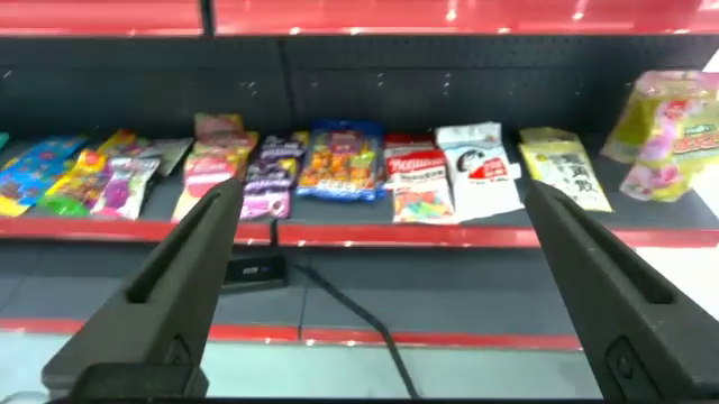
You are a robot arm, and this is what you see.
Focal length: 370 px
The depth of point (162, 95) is 857 mm.
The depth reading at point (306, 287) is 1056 mm.
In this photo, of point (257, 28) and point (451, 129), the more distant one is point (451, 129).
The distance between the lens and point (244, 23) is 419 mm.
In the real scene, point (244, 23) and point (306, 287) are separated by 772 mm, point to point.
